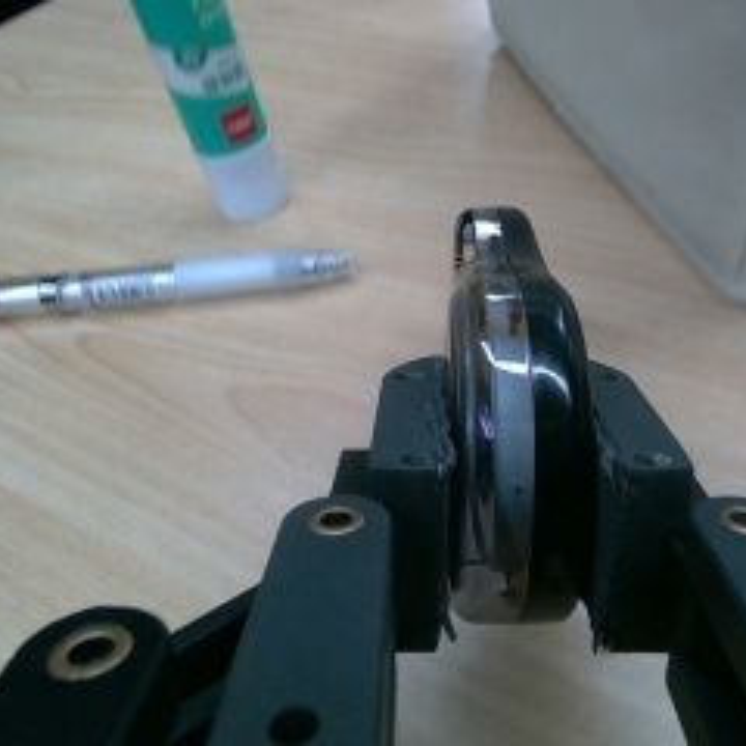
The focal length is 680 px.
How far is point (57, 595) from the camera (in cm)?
14.5
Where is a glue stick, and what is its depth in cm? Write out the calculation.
Location: (194, 54)
Edge pixels: (180, 116), (252, 87)
Size in pixels = √((252 - 180)² + (116 - 87)²) = 78 px
True size ≈ 2.3 cm
Depth = focal length × true size / size in pixels = 680 × 2.3 / 78 = 20.1 cm
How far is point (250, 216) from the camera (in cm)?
22.7
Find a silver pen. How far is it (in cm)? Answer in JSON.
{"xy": [203, 278], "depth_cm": 19.9}
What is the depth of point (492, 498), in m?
0.079
